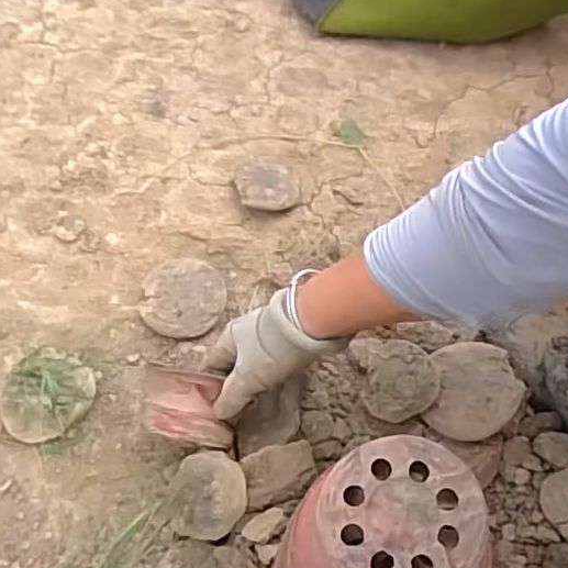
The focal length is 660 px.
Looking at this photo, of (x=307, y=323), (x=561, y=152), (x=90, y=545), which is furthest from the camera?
(x=90, y=545)

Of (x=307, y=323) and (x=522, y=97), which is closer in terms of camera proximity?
(x=307, y=323)

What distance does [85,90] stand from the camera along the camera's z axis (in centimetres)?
88.8

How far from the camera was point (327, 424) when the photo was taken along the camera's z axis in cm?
57.9

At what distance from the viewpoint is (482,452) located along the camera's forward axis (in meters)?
0.543

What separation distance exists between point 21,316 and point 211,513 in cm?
30.5

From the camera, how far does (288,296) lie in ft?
1.597

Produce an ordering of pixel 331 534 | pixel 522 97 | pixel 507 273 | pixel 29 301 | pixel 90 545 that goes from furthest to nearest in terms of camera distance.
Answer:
pixel 522 97
pixel 29 301
pixel 90 545
pixel 507 273
pixel 331 534

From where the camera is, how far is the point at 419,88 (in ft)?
2.942

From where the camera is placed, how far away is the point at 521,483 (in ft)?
1.813

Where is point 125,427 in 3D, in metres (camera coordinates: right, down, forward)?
(-0.144, 0.132, 0.604)

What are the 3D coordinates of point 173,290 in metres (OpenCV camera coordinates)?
(-0.108, 0.008, 0.662)

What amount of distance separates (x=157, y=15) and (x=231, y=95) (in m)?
0.195

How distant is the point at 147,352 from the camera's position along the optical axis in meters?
0.652

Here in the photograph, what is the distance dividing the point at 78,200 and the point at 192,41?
0.315 m

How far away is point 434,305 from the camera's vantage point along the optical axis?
419mm

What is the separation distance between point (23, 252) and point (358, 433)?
1.337 feet

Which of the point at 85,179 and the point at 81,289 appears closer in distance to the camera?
the point at 81,289

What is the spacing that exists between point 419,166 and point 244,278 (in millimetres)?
270

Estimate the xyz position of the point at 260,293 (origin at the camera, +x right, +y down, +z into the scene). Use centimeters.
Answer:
(-2.3, 1.2, 69.6)

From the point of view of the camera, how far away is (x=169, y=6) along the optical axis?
1006mm

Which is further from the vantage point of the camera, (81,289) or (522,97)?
(522,97)

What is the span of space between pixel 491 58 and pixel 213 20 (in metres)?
0.391
